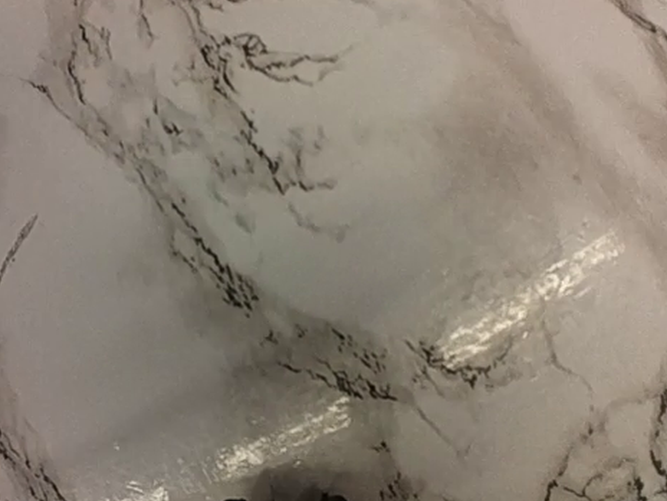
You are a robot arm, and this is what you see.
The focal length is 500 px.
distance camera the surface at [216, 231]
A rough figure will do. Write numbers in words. eleven centimetres
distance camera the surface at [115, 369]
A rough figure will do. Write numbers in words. eleven centimetres
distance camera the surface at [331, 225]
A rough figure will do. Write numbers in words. eleven centimetres
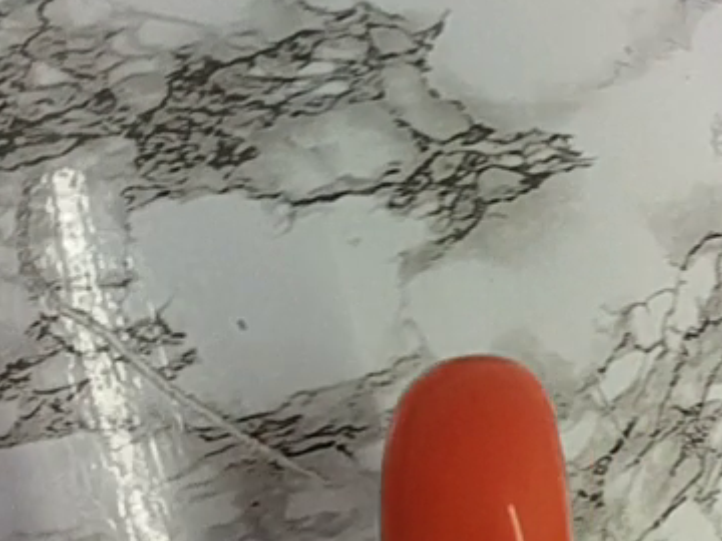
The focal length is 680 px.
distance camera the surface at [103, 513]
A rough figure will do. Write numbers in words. ten centimetres
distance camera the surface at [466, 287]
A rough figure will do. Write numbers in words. fifteen centimetres
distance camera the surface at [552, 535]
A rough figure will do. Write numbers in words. six centimetres
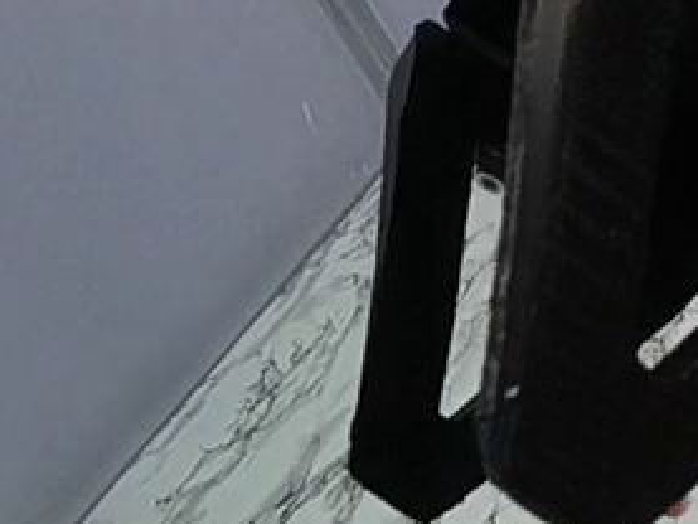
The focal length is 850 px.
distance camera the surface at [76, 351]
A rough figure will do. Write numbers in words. sixty-seven centimetres
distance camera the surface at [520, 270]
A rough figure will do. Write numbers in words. seven centimetres
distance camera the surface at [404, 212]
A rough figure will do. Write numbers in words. thirteen centimetres
